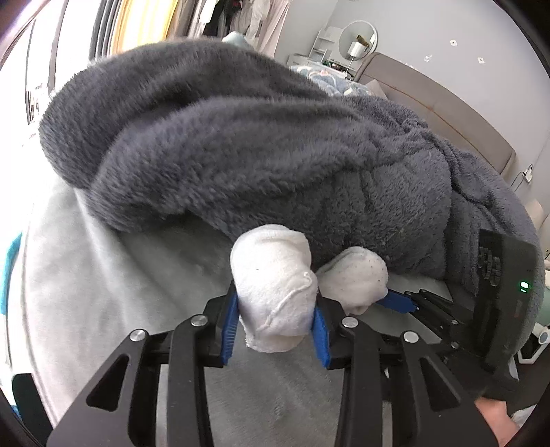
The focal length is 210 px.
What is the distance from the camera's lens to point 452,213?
238 millimetres

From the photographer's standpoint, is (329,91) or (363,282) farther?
(329,91)

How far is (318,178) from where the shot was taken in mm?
130

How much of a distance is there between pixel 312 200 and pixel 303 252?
4.0 centimetres

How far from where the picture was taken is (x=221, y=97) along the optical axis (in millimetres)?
120

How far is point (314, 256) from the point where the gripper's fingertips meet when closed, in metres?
0.037

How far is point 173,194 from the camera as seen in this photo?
10.2cm

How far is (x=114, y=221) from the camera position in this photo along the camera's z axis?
121 mm

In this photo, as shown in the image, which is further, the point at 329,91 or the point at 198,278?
the point at 329,91

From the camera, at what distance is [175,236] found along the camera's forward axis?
170 millimetres

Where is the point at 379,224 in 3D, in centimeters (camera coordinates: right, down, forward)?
(8.7, -0.3, 15.9)

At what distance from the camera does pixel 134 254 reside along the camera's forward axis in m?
0.138

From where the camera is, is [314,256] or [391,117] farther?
[391,117]

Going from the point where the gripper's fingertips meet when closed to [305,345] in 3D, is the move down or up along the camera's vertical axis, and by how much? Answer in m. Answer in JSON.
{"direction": "down", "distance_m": 0.054}

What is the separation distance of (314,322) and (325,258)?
2.67 inches

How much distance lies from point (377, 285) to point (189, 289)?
14.3 cm

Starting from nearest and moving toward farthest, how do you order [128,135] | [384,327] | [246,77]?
[128,135], [246,77], [384,327]

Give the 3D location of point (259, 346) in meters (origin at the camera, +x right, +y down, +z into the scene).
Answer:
(-0.007, 0.061, 0.098)

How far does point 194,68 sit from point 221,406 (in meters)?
0.227

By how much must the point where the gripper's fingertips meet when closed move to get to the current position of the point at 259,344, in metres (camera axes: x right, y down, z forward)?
(-0.007, 0.025, -0.034)

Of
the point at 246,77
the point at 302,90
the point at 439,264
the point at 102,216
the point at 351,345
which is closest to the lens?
the point at 351,345

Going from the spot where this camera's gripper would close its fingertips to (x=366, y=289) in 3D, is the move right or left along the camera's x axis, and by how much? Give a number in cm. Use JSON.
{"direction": "right", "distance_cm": 7.0}

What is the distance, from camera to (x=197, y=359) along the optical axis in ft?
0.184

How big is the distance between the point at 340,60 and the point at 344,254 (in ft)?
7.642

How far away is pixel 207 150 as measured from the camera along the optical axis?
9.7 cm

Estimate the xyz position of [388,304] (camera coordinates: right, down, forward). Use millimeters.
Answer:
(113, 75, 176)
